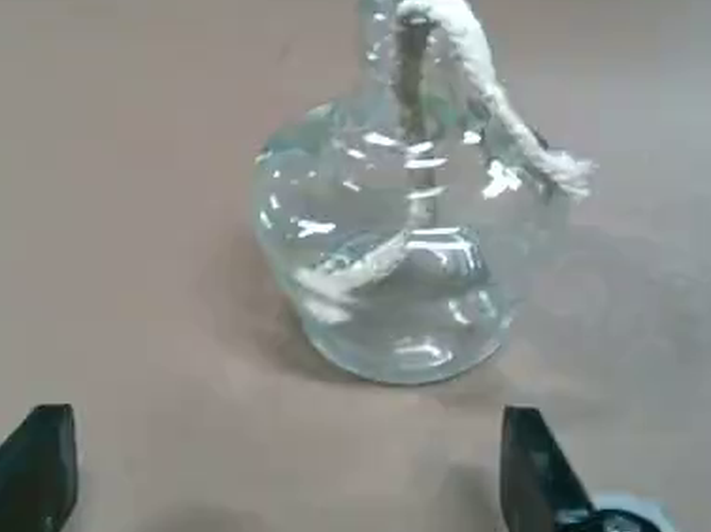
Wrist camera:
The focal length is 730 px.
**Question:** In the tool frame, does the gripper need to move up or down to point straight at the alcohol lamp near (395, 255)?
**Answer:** up

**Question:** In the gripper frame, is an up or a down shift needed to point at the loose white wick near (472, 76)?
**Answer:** up

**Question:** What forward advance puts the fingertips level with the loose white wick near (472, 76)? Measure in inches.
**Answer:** 0.2

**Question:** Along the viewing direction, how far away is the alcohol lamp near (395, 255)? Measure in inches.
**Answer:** 6.5

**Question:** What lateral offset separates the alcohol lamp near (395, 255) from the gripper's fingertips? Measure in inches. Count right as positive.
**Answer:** +0.9

